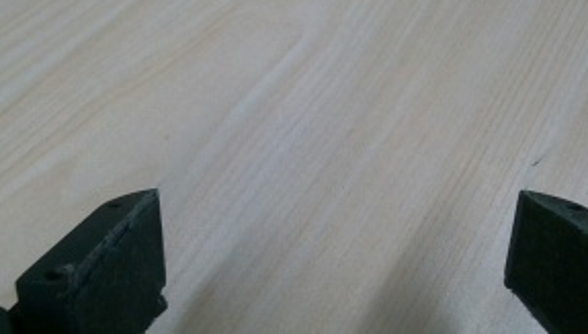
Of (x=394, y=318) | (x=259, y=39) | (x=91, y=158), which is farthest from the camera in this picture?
(x=259, y=39)

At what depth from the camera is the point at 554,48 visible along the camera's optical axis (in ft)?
0.533

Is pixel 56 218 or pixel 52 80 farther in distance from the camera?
pixel 52 80

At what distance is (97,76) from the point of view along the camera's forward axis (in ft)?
0.492

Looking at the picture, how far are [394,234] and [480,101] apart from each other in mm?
58

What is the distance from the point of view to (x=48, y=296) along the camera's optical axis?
6.2 centimetres

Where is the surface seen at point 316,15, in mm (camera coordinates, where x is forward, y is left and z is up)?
(167, -8, 56)

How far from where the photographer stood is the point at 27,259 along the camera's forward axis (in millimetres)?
120

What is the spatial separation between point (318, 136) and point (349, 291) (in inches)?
1.95

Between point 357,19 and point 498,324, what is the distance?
11.3cm

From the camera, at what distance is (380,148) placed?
0.140m

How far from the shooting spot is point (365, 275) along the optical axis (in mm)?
120

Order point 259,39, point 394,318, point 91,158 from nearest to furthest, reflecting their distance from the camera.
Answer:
point 394,318, point 91,158, point 259,39

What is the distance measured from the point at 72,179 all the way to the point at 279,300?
0.071m

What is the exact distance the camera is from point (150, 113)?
0.471 feet

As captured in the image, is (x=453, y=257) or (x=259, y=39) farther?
(x=259, y=39)

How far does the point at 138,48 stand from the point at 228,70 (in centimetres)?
3.3

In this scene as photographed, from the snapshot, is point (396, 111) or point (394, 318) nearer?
point (394, 318)

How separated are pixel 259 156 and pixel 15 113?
3.13 inches

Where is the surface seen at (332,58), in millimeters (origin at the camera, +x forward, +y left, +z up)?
(157, -14, 38)

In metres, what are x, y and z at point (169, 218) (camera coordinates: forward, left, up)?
(0.127, 0.036, -0.015)

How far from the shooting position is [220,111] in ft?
0.475

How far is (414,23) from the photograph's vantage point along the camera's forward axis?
166 millimetres
